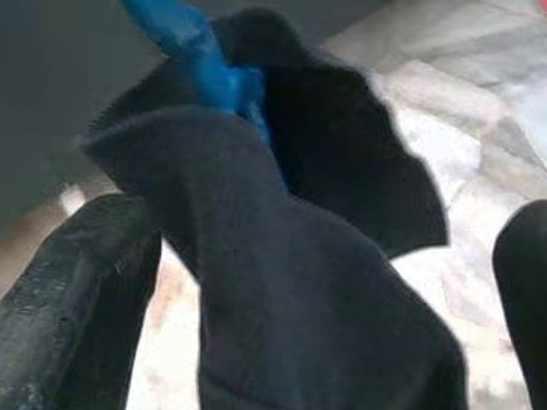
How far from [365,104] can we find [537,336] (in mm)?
107

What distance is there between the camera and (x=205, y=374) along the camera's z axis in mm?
114

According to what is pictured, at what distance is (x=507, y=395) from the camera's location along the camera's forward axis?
0.793m

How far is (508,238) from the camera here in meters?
0.094

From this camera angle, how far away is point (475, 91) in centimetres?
123.1

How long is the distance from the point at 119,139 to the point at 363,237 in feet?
0.194

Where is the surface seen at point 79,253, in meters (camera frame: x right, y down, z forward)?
(-0.024, 0.006, 0.075)

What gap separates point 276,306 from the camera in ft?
0.388

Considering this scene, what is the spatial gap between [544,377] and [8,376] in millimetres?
70

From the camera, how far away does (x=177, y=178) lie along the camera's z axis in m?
0.123

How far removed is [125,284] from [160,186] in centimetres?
4.6

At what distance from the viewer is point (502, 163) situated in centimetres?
107.8

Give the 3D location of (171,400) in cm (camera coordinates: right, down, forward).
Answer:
(-15.0, 28.6, 87.7)

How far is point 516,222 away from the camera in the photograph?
0.093 metres

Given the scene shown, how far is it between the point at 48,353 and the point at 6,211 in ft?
2.953

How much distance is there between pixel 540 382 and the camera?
0.284ft

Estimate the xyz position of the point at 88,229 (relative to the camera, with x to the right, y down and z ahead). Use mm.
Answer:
(-25, 3, 83)
